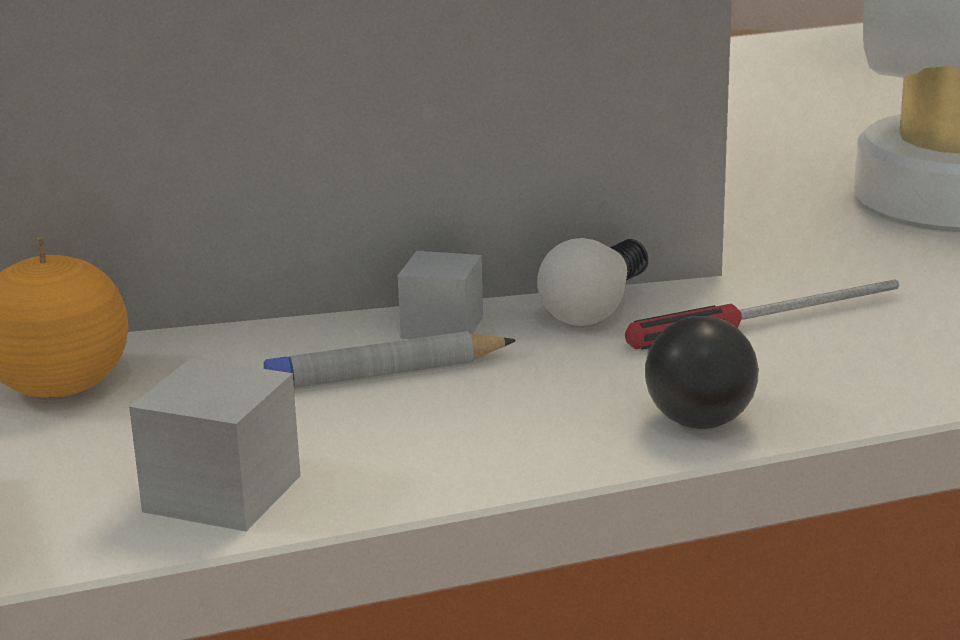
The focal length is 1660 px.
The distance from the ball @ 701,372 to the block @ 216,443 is 17.8 centimetres.
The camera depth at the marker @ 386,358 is 67.5 centimetres.
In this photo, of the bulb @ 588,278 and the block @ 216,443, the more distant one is the bulb.
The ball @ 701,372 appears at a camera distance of 60.7 centimetres.
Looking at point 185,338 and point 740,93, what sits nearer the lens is point 185,338.
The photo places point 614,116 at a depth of 73.3 centimetres.
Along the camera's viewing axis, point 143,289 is 72.4 centimetres out.
